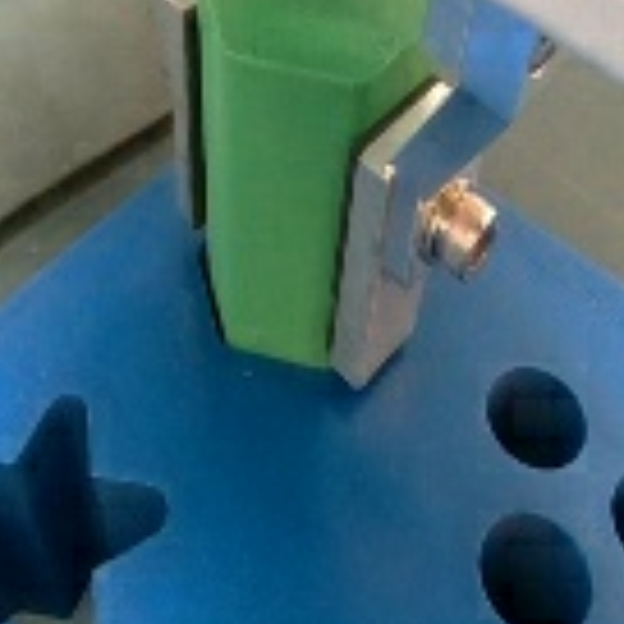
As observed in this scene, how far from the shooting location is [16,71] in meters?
0.234

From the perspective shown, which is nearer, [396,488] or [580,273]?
[396,488]

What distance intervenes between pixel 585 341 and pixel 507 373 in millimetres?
17

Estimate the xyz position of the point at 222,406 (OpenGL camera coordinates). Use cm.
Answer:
(-1.8, -1.4, -14.2)

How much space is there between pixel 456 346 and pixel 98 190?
0.146 m

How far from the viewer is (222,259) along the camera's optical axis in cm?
13.9

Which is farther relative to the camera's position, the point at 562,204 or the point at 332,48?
the point at 562,204

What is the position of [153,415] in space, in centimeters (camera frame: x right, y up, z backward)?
(-3.2, -1.5, -14.1)

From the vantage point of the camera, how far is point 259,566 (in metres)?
0.123

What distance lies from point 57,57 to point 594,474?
7.64 inches

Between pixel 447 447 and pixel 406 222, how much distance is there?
39 millimetres

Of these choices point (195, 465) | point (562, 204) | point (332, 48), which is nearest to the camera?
point (332, 48)

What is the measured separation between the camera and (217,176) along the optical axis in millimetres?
130

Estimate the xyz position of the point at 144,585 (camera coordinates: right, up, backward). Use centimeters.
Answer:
(-2.9, -3.5, -12.0)

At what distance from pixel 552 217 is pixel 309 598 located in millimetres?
164

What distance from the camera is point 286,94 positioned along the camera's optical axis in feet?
0.371

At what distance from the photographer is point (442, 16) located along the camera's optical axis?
3.96 inches

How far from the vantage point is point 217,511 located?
0.128 m

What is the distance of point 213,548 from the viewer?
0.124m

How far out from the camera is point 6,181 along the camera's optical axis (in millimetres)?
231

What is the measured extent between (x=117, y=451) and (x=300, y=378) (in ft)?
0.125

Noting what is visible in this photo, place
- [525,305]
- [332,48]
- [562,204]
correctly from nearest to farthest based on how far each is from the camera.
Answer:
[332,48]
[525,305]
[562,204]

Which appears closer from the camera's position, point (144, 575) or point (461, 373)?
point (144, 575)
